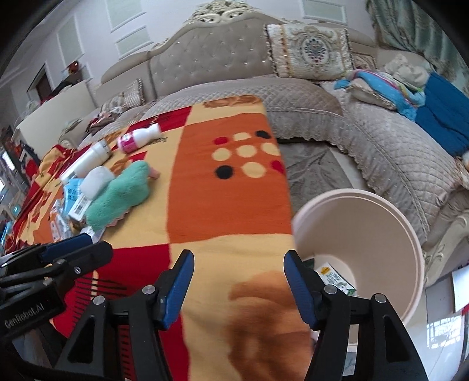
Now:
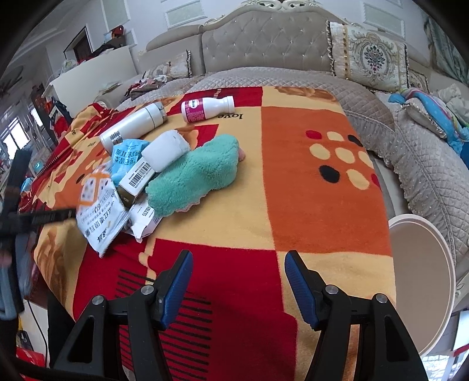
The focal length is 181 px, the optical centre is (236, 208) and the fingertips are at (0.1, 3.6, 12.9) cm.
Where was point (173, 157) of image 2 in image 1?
[98, 187]
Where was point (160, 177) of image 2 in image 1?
[93, 203]
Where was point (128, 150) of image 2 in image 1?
[77, 188]
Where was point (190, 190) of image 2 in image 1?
[113, 208]
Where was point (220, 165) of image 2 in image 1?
[129, 186]
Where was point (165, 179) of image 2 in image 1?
[95, 203]
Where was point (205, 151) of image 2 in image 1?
[120, 177]
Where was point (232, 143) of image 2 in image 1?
[138, 167]
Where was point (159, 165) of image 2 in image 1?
[90, 195]
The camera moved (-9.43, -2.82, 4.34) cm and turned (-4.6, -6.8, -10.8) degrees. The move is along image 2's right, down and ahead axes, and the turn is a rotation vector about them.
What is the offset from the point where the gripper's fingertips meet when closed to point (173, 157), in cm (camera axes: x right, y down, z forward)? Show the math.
Match in image 1: (98, 187)
Lens distortion: too large to triangulate
Estimated depth ≈ 17.3 cm
Right of the camera ≈ -6.5 cm
Down from the camera ≈ -5.3 cm
Offset = (right, down, depth) - fingertips = (-6.5, -5.3, 17.3) - (0.1, 3.6, 12.9) = (-6.6, -8.9, 4.4) cm
Between the fingers? no
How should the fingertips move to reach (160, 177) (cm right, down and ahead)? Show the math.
Match in image 1: (93, 203)
Lens distortion: too large to triangulate
Estimated depth ≈ 17.6 cm
Right of the camera ≈ -7.9 cm
Down from the camera ≈ -3.3 cm
Offset = (right, down, depth) - fingertips = (-7.9, -3.3, 17.6) - (0.1, 3.6, 12.9) = (-8.0, -6.9, 4.7) cm
Between the fingers? no
